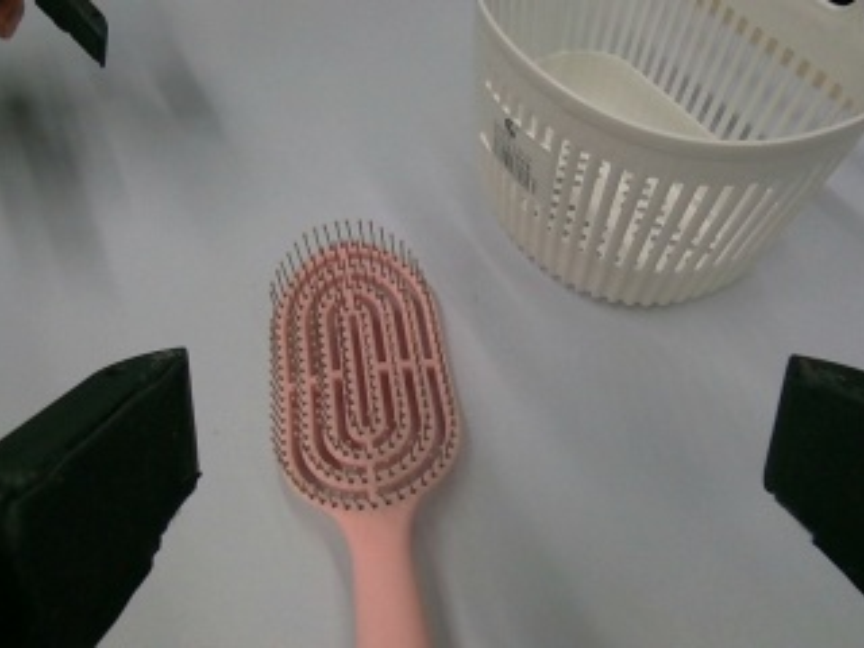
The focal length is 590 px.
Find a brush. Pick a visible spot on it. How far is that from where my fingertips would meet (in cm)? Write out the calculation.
Where the fingertips would meet: pixel (466, 358), depth ~ 11.2 cm
Brush: pixel (365, 387), depth ~ 23.6 cm
Ahead = object depth - fingertip depth = 23.6 - 11.2 = 12.4 cm
Right of the fingertips ~ -3.1 cm
Down from the fingertips ~ 1.9 cm
Straight-line distance = sqrt(ahead**2 + right**2 + down**2) = sqrt(12.4**2 + (-3.1)**2 + 1.9**2) = 12.9 cm
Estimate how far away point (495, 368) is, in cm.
25.1
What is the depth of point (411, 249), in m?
0.29
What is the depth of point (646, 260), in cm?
23.0
